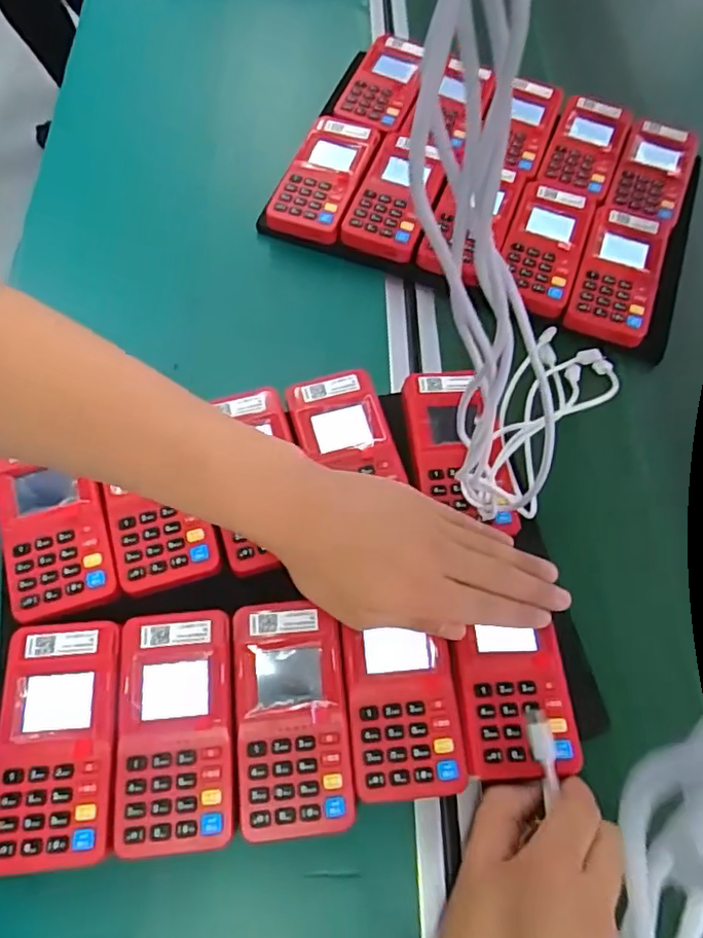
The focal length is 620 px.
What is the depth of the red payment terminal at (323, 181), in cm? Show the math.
Edges: (347, 121), (296, 239)
Real span ~ 10.7 cm
Span in the image = sqrt((347 - 296)**2 + (239 - 121)**2) = 129 px
Distance = focal length * real span / span in the image = 620 * 10.7 / 129 = 51.4 cm
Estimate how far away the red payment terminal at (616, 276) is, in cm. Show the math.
Edges: (638, 215), (600, 340)
Real span ~ 9.9 cm
Span in the image = sqrt((638 - 600)**2 + (340 - 215)**2) = 131 px
Distance = focal length * real span / span in the image = 620 * 9.9 / 131 = 46.9 cm
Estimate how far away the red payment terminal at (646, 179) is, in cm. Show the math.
Edges: (667, 126), (639, 217)
Real span ~ 7.7 cm
Span in the image = sqrt((667 - 639)**2 + (217 - 126)**2) = 95 px
Distance = focal length * real span / span in the image = 620 * 7.7 / 95 = 50.3 cm
